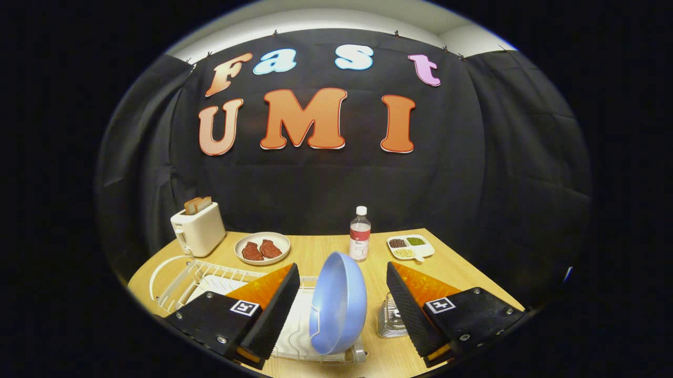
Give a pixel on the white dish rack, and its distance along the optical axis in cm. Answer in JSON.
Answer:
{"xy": [211, 278], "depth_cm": 30.9}

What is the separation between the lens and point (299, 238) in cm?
61.2

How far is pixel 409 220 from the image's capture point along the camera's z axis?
2.359 ft

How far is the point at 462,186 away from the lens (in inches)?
26.87

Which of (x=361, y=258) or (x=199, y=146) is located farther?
(x=199, y=146)

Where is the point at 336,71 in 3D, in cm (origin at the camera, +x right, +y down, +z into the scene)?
(-1.9, -61.5, 55.3)

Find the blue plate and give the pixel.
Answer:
[337,308]

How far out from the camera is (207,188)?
642 mm

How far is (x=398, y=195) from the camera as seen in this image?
2.263ft

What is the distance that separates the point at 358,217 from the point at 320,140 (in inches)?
14.81

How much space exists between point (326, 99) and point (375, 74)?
0.887ft

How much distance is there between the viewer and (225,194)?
65.3cm

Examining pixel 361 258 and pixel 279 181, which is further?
pixel 279 181

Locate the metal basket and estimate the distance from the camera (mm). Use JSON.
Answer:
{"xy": [388, 317], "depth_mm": 206}

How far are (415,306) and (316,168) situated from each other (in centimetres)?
62.6

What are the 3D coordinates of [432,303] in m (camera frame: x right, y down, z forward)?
(0.047, 0.064, 0.062)

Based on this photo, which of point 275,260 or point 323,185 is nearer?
point 275,260

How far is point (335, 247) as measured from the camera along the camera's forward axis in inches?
22.07

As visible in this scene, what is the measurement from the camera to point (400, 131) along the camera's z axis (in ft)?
2.07

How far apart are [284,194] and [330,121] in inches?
14.85
